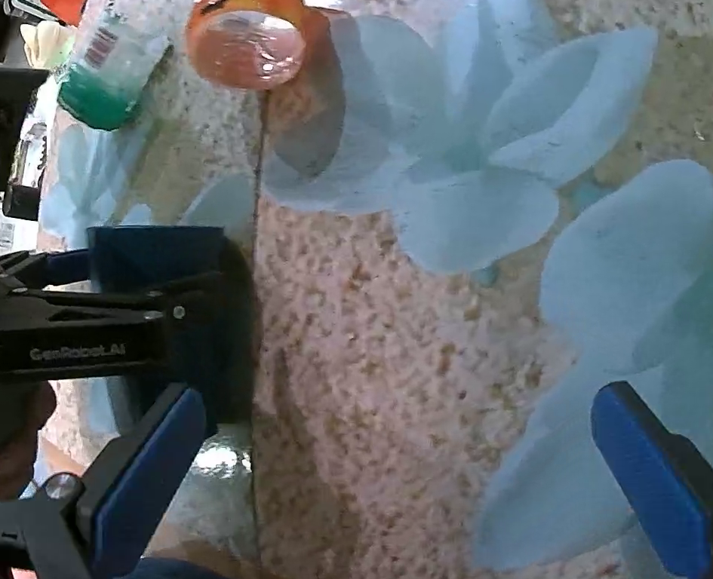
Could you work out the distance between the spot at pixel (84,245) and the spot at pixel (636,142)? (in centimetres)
I'd say 35.8cm.
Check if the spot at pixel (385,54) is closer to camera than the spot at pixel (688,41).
no
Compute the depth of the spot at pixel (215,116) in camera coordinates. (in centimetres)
Maybe 23.9cm.
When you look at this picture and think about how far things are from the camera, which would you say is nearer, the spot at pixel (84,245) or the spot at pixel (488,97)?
Going with the spot at pixel (488,97).
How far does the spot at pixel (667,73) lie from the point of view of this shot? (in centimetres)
Roughly 12.9cm.
